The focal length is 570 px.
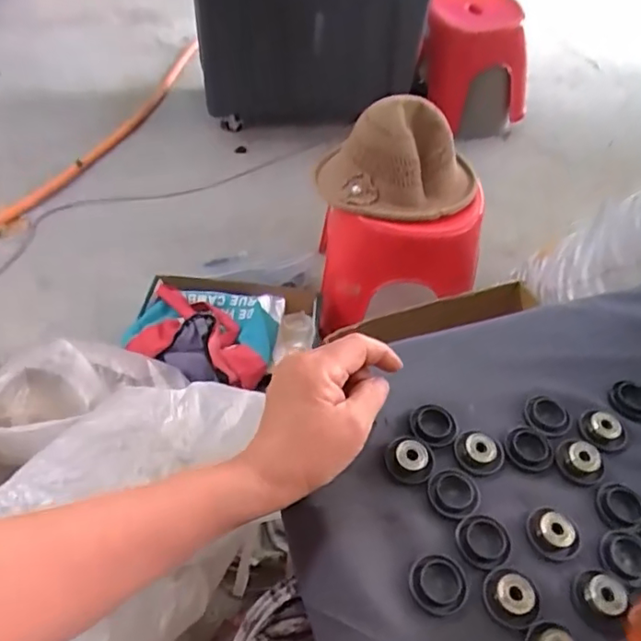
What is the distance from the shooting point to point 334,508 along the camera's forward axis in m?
0.362

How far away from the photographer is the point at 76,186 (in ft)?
4.514

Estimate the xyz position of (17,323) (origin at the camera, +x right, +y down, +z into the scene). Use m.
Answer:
(-0.606, 0.006, 1.148)

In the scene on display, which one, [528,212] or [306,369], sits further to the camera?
[528,212]

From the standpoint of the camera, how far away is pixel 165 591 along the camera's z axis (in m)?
0.606

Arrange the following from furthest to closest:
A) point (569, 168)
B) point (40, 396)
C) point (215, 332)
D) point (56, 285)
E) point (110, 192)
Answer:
point (569, 168) → point (110, 192) → point (56, 285) → point (215, 332) → point (40, 396)

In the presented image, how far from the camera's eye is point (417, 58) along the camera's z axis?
174.3 cm

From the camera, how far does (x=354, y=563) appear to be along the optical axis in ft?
1.125

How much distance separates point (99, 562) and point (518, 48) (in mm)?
1735

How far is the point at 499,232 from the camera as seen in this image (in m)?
1.433

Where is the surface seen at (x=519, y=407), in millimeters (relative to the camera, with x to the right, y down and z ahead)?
(154, 67, 443)

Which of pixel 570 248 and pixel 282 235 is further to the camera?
pixel 282 235

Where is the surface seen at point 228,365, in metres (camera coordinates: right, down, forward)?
(-0.144, 0.070, 0.903)

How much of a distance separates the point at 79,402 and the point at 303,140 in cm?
117.2

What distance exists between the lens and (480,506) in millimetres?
371

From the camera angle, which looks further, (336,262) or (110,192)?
(110,192)

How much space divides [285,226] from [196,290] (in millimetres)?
490

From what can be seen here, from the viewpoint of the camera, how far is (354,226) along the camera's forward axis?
0.990 m

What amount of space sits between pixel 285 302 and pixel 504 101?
107.1 centimetres

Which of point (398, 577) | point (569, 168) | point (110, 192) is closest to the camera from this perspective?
point (398, 577)

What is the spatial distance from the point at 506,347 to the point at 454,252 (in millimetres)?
531

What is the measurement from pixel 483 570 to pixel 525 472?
78 mm

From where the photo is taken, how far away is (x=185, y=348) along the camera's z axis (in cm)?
91.6
